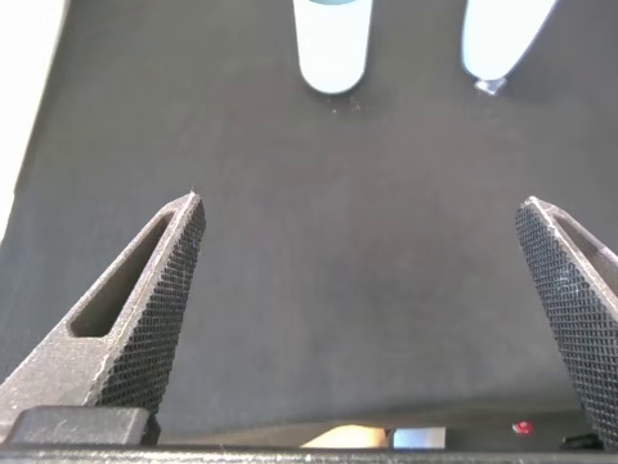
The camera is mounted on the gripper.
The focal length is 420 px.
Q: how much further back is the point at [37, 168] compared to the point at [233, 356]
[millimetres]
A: That's about 103 mm.
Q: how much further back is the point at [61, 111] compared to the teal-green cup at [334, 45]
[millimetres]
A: That's about 82 mm.
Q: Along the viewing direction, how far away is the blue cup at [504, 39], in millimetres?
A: Looks like 380 mm.
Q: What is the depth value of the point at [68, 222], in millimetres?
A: Approximately 377 mm.
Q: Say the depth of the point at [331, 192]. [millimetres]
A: About 375 mm.
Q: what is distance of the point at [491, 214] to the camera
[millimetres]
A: 354 mm from the camera.
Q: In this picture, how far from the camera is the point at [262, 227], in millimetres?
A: It's about 361 mm away.
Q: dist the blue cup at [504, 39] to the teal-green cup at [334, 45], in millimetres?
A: Just about 161 mm.
